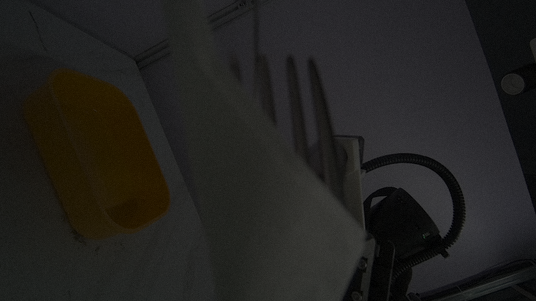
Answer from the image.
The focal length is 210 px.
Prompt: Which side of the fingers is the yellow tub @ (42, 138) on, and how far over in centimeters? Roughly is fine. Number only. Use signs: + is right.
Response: -29

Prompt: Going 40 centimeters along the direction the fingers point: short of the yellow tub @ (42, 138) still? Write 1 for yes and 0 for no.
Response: 0

